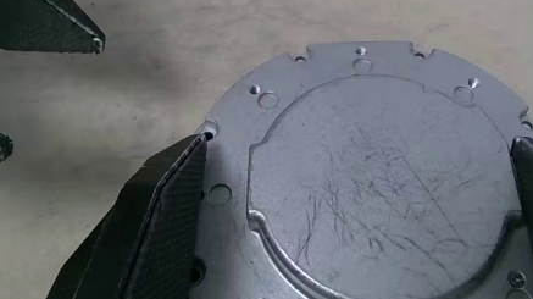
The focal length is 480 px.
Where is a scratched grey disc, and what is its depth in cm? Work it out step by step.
Pixel: (362, 248)
Edges: (203, 208), (518, 208)
Size in pixels = 518 - 203 = 315 px
True size ≈ 6.3 cm
Depth = focal length · true size / size in pixels = 480 · 6.3 / 315 = 9.6 cm
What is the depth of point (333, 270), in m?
0.087
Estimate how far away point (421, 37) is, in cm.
18.1
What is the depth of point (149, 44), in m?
0.180
